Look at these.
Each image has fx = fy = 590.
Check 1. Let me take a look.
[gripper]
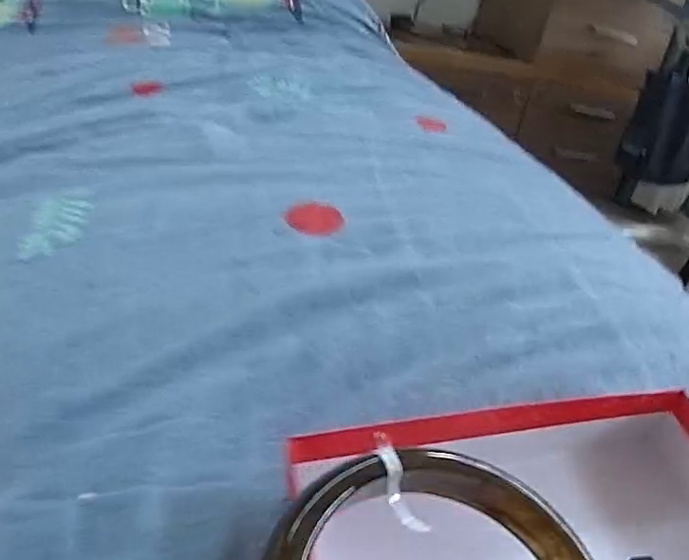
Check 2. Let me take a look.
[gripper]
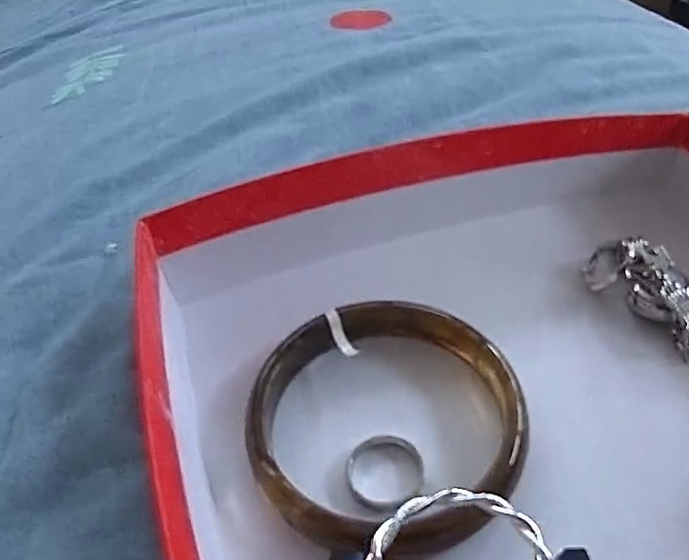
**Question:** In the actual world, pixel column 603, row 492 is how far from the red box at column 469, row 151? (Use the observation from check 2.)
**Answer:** 11.5 centimeters

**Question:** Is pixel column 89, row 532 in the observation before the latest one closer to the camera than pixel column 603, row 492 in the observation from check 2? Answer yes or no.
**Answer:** No

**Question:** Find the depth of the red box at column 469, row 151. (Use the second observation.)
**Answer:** 18.7 centimeters

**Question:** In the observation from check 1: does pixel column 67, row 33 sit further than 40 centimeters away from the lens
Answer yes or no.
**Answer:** Yes

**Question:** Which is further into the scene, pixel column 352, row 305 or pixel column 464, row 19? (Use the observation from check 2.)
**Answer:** Pixel column 464, row 19

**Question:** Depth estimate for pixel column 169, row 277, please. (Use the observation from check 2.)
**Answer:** 18.3 centimeters

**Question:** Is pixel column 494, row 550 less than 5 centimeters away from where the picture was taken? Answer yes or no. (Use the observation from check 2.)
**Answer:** No

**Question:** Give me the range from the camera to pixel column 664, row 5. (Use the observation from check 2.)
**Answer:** 149.4 centimeters

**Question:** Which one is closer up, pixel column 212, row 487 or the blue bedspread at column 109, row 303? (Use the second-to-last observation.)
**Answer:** Pixel column 212, row 487

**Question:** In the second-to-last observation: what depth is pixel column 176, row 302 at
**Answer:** 34.2 centimeters

